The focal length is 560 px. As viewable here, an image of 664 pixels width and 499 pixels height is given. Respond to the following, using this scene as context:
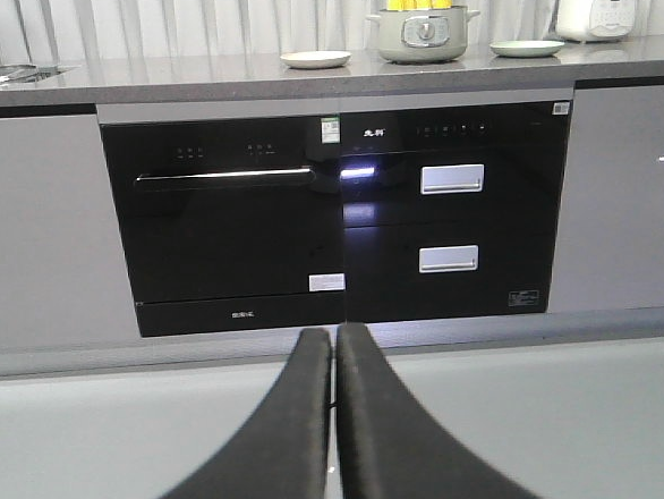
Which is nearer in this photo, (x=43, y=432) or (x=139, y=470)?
(x=139, y=470)

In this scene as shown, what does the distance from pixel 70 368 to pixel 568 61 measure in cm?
157.9

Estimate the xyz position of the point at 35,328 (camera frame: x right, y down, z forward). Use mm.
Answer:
(-813, 215, 1562)

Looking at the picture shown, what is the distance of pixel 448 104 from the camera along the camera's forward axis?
1.376m

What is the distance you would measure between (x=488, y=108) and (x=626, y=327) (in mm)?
822

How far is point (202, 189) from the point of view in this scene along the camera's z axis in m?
1.418

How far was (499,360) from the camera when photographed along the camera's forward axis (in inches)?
64.46

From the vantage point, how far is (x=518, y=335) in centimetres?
169.9

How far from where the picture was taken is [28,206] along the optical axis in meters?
1.407

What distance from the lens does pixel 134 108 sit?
1.329 meters

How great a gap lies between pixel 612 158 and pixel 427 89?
20.72 inches

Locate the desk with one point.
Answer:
[209,78]

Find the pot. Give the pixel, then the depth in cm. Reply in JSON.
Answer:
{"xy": [424, 32], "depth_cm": 138.6}

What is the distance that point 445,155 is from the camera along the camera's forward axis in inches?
56.47

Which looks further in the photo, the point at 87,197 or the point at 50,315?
the point at 50,315

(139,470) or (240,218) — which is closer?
(139,470)

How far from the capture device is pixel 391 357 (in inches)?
65.44

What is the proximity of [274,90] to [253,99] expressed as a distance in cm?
5.7

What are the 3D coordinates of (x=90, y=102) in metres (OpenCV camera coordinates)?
(-0.572, -0.347, 1.318)
